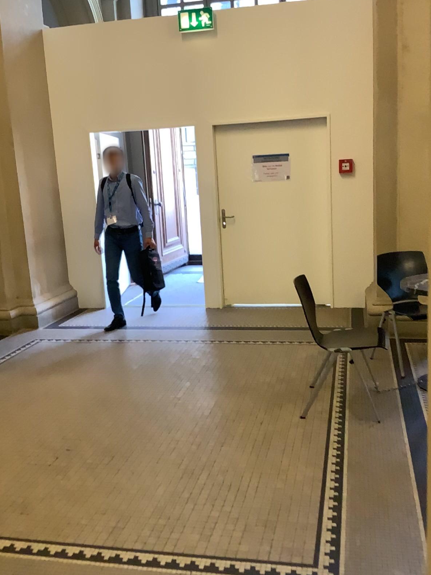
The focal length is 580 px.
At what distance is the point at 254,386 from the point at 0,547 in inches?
79.5

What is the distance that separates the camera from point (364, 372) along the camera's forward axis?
12.6 feet

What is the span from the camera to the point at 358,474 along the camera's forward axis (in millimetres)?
2897

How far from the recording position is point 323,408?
3664 millimetres

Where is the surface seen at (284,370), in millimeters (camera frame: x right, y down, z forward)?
(525, 624, 4410)

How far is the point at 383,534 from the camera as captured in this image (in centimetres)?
242

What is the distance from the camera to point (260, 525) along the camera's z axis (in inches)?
100

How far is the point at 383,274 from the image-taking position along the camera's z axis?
3.96m

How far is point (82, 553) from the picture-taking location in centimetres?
244

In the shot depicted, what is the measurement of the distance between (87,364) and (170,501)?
2.15 meters

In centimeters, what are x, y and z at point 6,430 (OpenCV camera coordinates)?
(-129, 88, 366)

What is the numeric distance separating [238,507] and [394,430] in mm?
1113

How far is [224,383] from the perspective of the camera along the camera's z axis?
4.21 m

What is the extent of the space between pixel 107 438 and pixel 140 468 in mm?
445

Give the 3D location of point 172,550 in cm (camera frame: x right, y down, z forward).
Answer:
(-17, 107, 242)

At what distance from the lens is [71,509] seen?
109 inches
